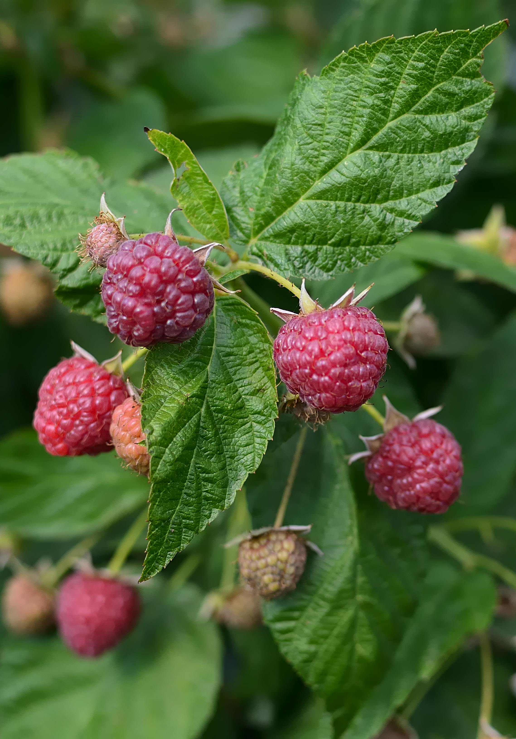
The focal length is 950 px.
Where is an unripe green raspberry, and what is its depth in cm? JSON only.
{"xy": [272, 562], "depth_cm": 19.3}
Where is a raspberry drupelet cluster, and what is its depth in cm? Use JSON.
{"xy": [330, 352], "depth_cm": 16.1}
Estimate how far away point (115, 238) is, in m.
0.173
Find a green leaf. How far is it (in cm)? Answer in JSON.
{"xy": [341, 579], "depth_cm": 20.1}
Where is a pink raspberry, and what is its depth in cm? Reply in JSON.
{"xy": [155, 291], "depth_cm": 16.1}
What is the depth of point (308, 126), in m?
0.179
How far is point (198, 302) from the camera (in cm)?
16.5
